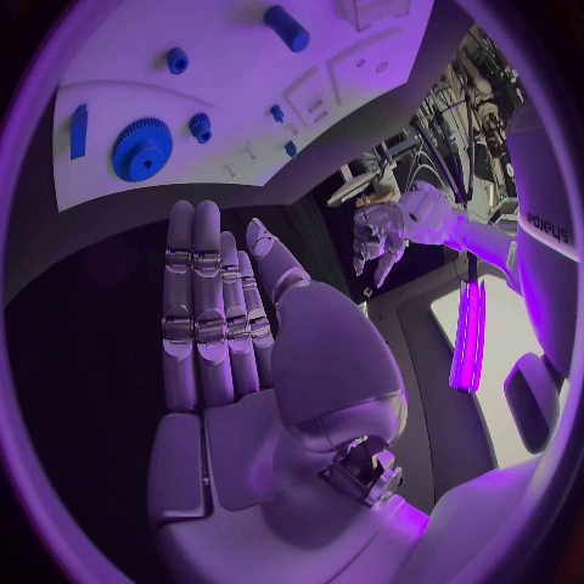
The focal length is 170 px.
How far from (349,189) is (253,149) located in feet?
5.221

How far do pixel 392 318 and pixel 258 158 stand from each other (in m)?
2.578

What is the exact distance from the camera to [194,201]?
26.8 centimetres

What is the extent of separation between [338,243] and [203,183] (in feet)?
8.621

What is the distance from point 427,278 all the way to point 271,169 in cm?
305.5

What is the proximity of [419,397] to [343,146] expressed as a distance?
180.9 centimetres

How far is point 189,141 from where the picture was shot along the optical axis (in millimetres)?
137

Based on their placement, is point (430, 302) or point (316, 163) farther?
point (430, 302)

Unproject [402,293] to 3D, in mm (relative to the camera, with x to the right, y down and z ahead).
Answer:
(1947, 31, 2375)

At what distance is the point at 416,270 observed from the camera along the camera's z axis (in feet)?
7.627

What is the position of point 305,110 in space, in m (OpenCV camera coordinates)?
(0.028, -0.213, 0.183)

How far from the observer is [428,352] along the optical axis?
1418mm

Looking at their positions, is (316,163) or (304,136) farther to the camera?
(316,163)

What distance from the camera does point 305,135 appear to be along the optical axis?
0.265 m

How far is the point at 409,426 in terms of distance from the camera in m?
1.053

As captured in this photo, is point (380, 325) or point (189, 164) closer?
point (189, 164)

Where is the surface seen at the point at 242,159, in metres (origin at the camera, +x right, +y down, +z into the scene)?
(-0.075, -0.179, 0.239)

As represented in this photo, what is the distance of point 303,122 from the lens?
21.9 centimetres

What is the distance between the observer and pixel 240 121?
15.6 centimetres

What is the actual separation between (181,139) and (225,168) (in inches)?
4.33

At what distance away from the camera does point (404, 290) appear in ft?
7.844

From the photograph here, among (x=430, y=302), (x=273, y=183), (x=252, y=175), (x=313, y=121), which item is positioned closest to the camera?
(x=313, y=121)

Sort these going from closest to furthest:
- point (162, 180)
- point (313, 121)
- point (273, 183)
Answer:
point (162, 180)
point (313, 121)
point (273, 183)
